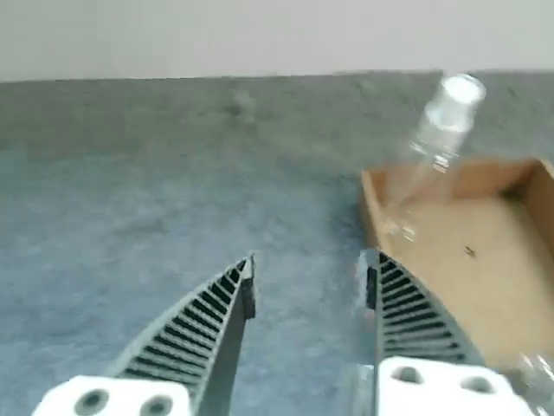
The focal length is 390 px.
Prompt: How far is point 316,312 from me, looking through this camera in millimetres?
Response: 284 millimeters

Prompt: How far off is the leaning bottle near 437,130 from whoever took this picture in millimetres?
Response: 228 millimeters

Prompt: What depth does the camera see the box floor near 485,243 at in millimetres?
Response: 316 millimeters

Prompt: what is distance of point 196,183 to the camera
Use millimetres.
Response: 352 millimeters

